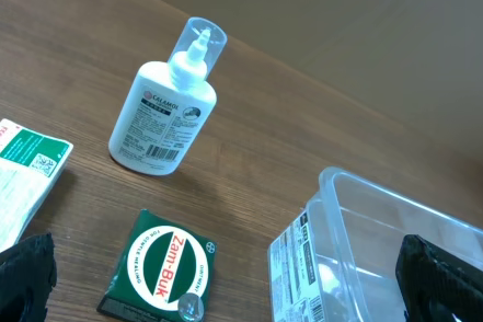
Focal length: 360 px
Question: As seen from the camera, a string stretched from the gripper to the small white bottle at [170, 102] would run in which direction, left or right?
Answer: Left

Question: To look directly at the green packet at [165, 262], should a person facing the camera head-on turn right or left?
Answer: Right

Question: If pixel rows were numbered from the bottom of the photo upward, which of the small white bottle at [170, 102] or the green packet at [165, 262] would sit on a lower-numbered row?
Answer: The green packet

